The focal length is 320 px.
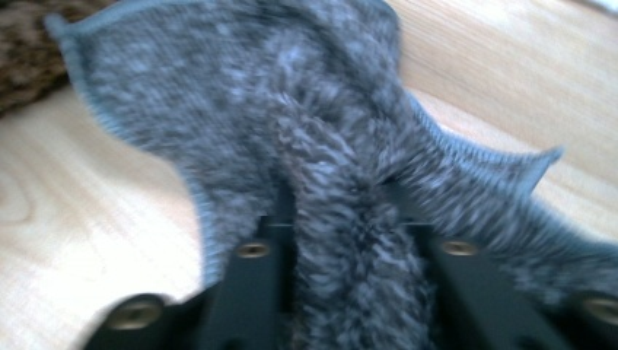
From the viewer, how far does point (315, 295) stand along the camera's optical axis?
0.076 meters

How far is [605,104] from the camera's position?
14.2 cm

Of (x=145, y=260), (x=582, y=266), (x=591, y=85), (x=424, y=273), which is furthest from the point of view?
(x=591, y=85)

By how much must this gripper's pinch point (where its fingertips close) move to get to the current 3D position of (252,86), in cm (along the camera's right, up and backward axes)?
(-2.9, 3.8, -0.1)

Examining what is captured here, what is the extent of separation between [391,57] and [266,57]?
4.9 cm

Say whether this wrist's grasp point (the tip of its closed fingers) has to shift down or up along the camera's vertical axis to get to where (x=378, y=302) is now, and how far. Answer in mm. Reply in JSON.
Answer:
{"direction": "down", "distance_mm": 22}

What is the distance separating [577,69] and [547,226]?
4.03 inches

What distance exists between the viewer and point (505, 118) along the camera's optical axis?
0.138 metres

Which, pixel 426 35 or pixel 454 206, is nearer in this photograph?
pixel 454 206

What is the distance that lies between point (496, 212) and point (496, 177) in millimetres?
14

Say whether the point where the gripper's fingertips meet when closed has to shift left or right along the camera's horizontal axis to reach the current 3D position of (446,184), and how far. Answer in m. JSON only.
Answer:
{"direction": "right", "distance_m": 0.038}

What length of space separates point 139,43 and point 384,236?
11.4 cm

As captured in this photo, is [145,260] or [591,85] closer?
[145,260]

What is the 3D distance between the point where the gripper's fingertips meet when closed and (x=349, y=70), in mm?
45

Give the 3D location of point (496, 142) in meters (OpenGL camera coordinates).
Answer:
(0.079, 0.014, -0.132)

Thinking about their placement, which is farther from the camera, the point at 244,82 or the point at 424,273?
the point at 244,82

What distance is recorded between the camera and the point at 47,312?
0.105 m

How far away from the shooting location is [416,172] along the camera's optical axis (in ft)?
0.354

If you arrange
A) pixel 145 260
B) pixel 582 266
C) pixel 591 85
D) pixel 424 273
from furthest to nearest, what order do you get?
pixel 591 85 → pixel 145 260 → pixel 582 266 → pixel 424 273

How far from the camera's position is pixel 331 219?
0.274 feet

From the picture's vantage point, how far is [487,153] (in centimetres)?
11.2

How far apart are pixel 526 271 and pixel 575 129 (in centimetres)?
8.4

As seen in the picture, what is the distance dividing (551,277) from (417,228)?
0.163 feet

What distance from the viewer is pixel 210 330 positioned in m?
0.051

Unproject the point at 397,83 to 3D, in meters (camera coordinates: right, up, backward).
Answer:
(0.032, 0.033, -0.114)

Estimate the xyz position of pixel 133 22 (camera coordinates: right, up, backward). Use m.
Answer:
(-0.068, 0.059, -0.122)

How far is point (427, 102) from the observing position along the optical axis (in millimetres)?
140
